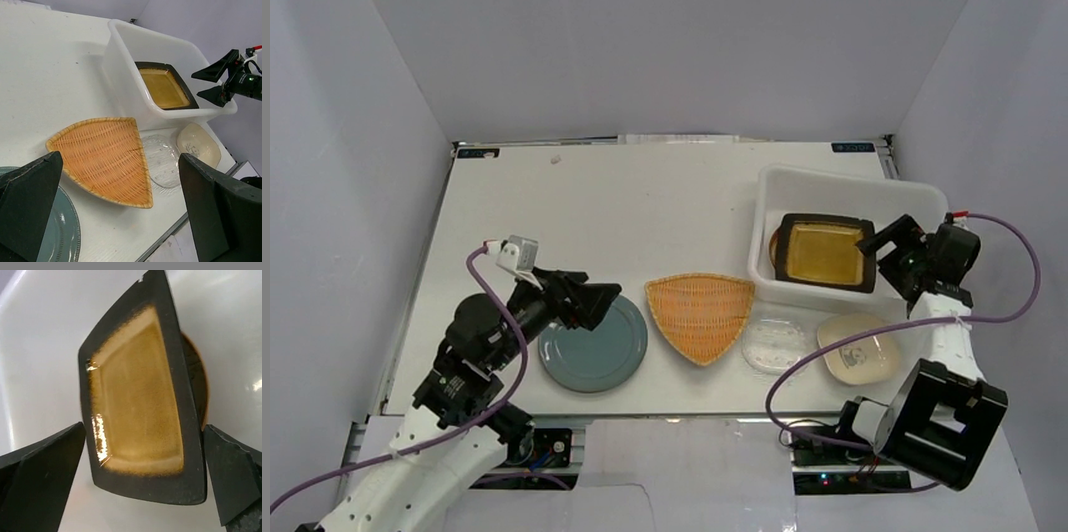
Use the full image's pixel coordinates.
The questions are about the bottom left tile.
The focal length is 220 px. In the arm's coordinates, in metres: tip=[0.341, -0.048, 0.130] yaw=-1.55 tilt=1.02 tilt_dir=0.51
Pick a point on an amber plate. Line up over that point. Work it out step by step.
Amber plate: pixel (136, 407)
Where the gripper would land: (178, 422)
Gap right in the image ≈ -0.060 m
Gap up in the image ≈ 0.010 m
Image right, in the arm's axes = (cos(yaw), sin(yaw)) = (cos(-1.55), sin(-1.55)) = (0.021, -1.000)
Image up, in the arm's axes = (-sin(yaw), cos(yaw)) = (1.000, 0.021)
Move = gap right × image right + gap up × image up = -0.060 × (0.021, -1.000) + 0.010 × (1.000, 0.021) = (0.009, 0.060) m
Target = tip + move = (0.341, -0.048) + (0.009, 0.060) = (0.350, 0.012) m
Length of the move = √(0.009² + 0.060²) = 0.061 m
Already lined up (within 0.02 m)? 0.061 ≥ 0.02, so no
